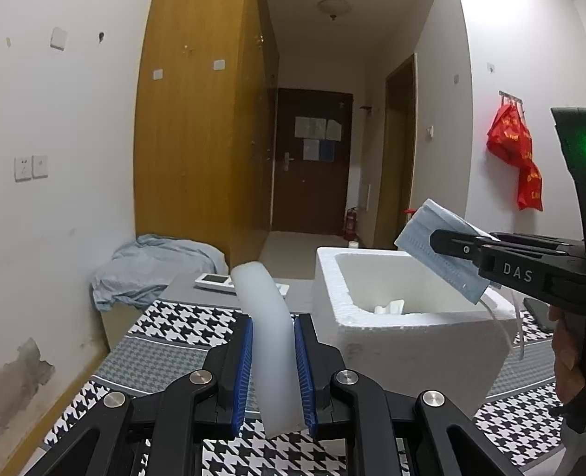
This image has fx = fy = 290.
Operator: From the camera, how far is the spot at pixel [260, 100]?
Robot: 89.3 inches
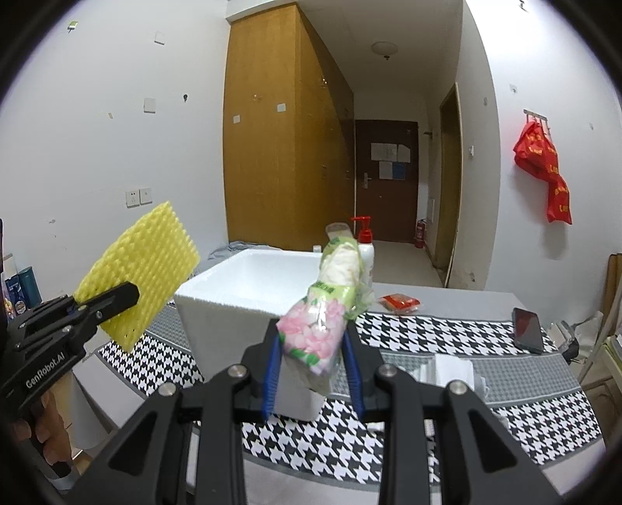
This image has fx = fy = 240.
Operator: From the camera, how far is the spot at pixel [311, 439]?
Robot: 8.9 inches
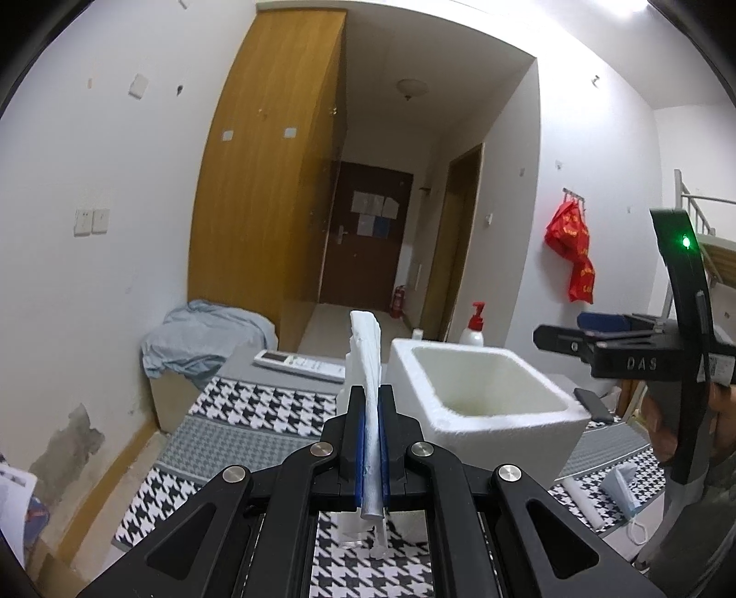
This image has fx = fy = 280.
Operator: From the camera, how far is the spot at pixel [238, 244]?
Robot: 53.1 inches
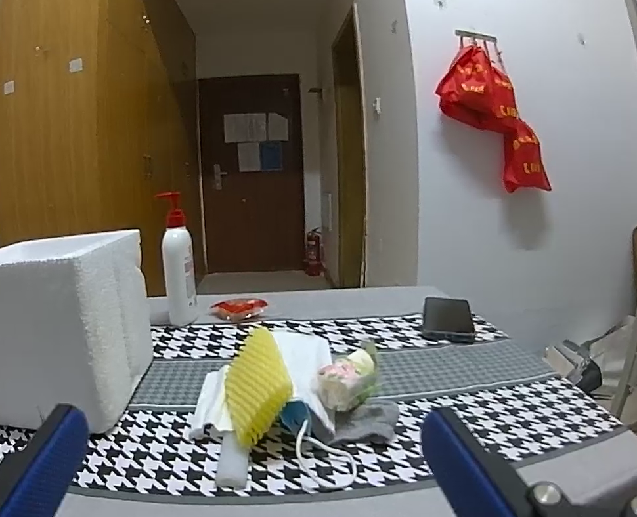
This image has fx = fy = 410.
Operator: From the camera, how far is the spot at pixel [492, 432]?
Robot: 12.5 inches
